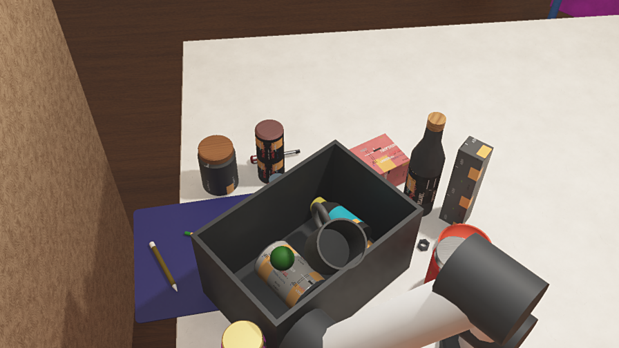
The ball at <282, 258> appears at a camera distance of 39 inches.
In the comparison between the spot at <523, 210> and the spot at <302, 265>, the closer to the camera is the spot at <302, 265>.
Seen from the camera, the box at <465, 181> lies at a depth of 42 inches.
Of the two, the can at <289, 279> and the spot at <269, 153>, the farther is the spot at <269, 153>.
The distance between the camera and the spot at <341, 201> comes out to 46 inches.
